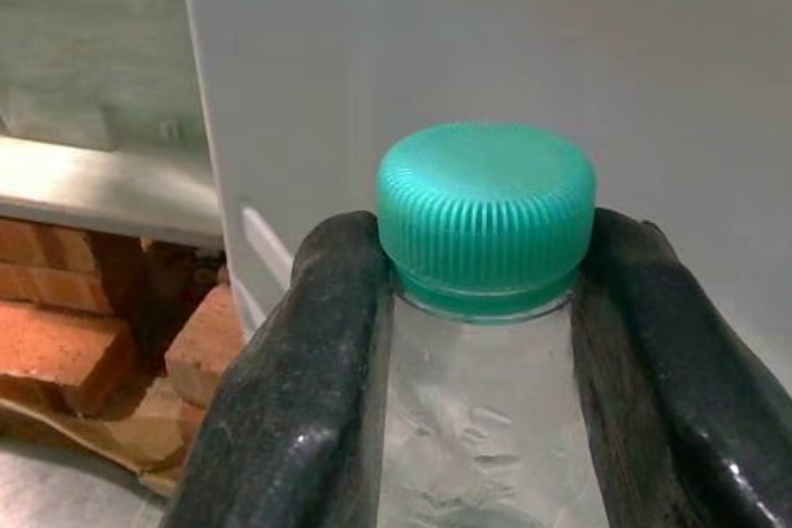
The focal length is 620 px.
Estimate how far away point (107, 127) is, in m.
0.632
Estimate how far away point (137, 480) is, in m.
0.648
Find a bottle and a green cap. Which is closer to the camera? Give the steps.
Bottle: pixel (476, 457), depth ≈ 10.5 cm
Green cap: pixel (482, 216), depth ≈ 7.3 cm
Comparison: 7.3 < 10.5
Closer to the camera: green cap
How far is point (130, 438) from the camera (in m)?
0.653
